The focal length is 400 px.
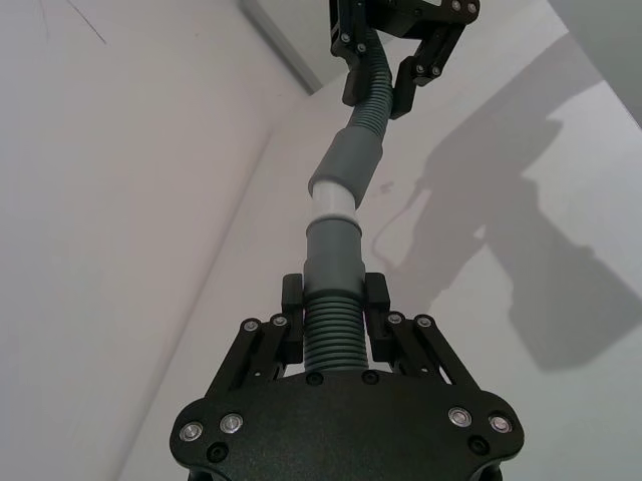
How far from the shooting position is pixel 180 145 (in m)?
0.685

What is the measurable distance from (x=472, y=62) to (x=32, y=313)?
0.622 m

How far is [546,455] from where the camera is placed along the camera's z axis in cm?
20.4

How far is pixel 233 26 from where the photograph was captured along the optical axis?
0.896 meters

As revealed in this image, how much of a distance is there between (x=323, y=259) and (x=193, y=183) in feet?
1.866

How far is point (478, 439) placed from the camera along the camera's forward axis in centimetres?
10.6

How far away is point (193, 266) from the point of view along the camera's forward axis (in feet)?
2.088

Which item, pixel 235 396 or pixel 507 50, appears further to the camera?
pixel 507 50

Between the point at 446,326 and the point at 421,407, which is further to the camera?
the point at 446,326

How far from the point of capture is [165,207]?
0.628 m

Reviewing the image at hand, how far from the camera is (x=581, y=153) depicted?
0.331 metres

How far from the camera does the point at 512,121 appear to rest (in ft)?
1.348

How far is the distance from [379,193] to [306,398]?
388mm

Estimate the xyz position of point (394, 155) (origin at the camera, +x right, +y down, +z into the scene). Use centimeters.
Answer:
(9.8, -11.3, 51.7)

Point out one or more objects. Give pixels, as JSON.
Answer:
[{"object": "sleeve", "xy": [353, 160]}]

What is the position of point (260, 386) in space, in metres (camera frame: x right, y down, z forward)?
(-0.018, 0.045, 0.122)

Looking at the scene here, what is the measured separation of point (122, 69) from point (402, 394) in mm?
688

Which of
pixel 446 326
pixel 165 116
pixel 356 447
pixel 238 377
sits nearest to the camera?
pixel 356 447
